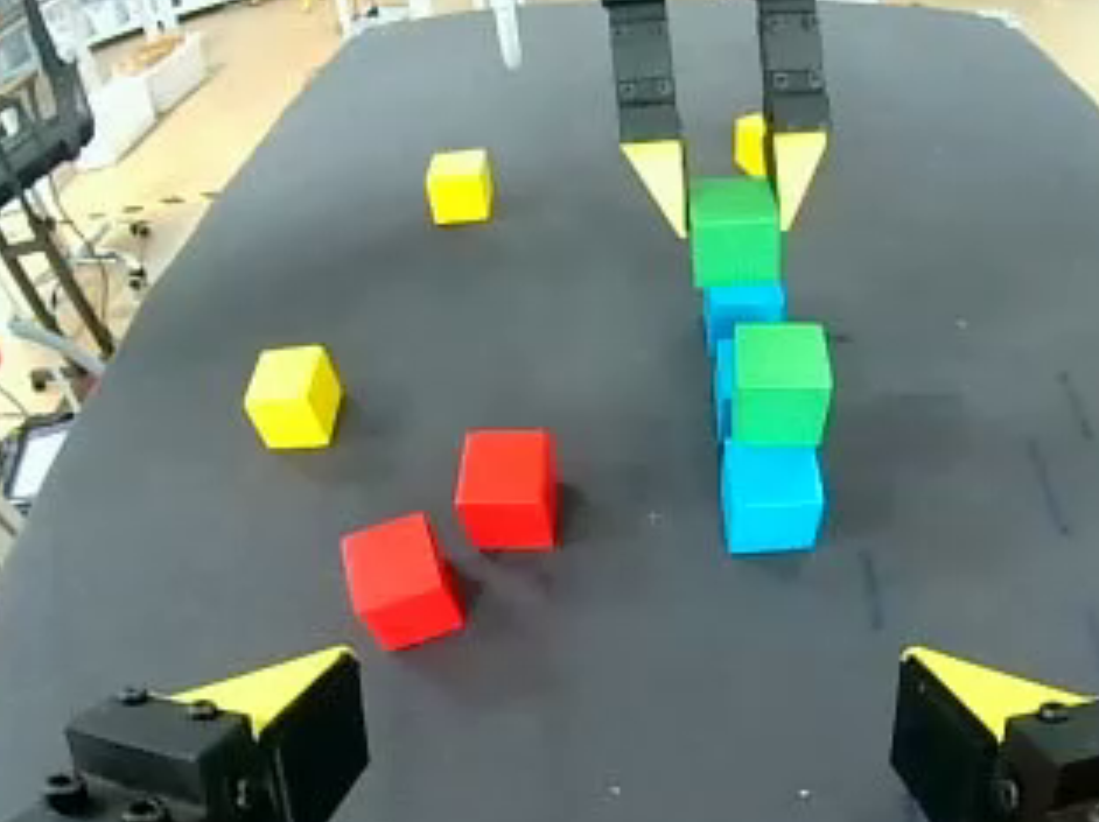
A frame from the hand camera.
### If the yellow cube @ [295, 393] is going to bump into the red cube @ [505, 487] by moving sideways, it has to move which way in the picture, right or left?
right

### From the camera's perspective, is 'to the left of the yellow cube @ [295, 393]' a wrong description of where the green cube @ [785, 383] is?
yes

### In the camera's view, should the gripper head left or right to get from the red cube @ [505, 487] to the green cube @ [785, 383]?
right

